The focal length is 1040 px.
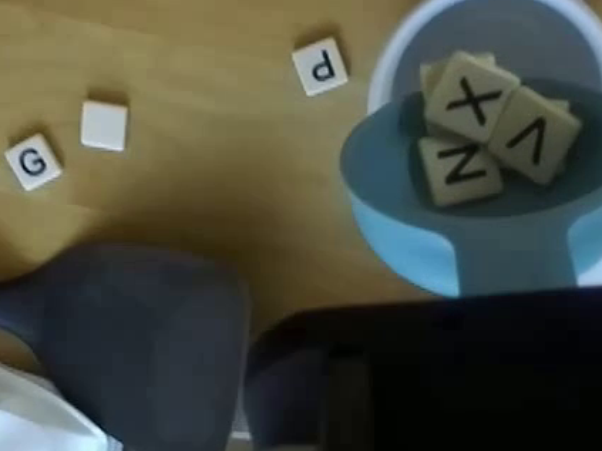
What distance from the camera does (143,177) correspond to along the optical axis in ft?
1.492

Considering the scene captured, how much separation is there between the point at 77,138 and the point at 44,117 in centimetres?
1.6

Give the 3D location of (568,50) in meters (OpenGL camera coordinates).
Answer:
(0.086, 0.056, -0.333)

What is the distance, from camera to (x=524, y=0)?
0.325 metres

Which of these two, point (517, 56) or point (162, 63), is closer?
point (517, 56)

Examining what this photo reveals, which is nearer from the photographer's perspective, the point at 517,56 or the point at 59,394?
the point at 517,56

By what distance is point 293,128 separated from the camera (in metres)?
0.440

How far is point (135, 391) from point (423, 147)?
249 mm

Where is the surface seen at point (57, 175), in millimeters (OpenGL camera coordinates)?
(-105, 21, -459)

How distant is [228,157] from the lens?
44.7 cm

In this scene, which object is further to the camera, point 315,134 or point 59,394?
point 59,394

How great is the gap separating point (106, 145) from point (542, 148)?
0.264 metres

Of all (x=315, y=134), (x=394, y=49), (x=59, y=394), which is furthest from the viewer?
(x=59, y=394)

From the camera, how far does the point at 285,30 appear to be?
0.431 metres

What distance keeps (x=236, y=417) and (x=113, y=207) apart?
109 millimetres

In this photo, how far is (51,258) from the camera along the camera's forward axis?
0.470 metres

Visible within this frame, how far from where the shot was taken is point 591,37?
12.62 inches

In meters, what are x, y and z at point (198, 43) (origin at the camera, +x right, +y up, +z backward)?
(-0.042, 0.075, -0.438)

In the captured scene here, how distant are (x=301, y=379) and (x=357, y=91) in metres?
0.284

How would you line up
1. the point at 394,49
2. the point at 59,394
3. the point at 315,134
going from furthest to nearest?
the point at 59,394 > the point at 315,134 > the point at 394,49

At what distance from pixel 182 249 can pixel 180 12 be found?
101 millimetres

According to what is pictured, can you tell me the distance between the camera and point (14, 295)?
46.5cm

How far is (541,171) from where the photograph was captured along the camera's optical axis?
0.226 m
